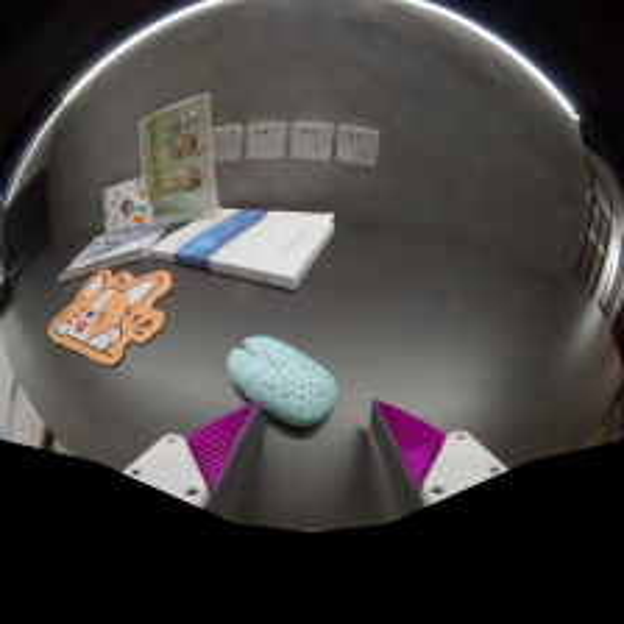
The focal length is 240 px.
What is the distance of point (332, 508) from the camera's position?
0.436ft

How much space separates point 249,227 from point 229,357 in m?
0.303

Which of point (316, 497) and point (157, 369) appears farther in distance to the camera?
point (157, 369)

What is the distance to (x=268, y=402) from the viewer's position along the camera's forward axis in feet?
0.591

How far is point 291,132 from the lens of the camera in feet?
1.395

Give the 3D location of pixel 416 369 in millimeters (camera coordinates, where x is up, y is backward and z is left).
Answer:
(-61, -238, -111)

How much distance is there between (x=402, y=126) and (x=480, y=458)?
1.921ft

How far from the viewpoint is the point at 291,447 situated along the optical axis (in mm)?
172

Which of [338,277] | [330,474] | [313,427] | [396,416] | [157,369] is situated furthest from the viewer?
[338,277]

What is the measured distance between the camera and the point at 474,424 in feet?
0.597

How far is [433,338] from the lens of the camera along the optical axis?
274 millimetres

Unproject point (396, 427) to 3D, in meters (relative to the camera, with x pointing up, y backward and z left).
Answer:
(-0.065, -0.119, -0.047)

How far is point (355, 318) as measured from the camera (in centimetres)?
29.3

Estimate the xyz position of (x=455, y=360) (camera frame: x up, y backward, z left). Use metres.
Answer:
(-0.058, -0.247, -0.168)

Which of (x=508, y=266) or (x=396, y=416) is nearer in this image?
(x=396, y=416)

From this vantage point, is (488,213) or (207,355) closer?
(207,355)

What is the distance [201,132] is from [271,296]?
0.398 meters

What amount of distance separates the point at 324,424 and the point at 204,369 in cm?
12.8

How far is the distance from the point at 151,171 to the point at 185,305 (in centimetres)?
41.3

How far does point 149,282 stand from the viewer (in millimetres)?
323

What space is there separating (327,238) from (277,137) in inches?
10.51

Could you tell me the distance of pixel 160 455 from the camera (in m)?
0.076

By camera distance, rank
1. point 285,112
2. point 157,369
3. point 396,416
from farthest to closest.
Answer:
1. point 285,112
2. point 157,369
3. point 396,416
